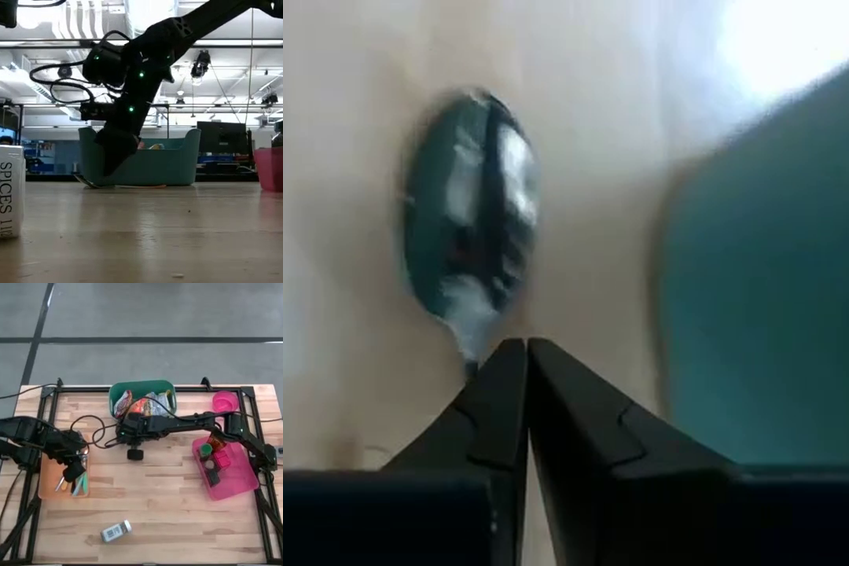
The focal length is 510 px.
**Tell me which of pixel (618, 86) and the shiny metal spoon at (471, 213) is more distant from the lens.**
Pixel (618, 86)

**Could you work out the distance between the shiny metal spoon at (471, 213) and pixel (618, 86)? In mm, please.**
70 mm

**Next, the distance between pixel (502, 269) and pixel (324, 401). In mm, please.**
51 mm

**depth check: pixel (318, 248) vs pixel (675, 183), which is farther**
Pixel (675, 183)

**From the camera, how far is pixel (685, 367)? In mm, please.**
140 mm

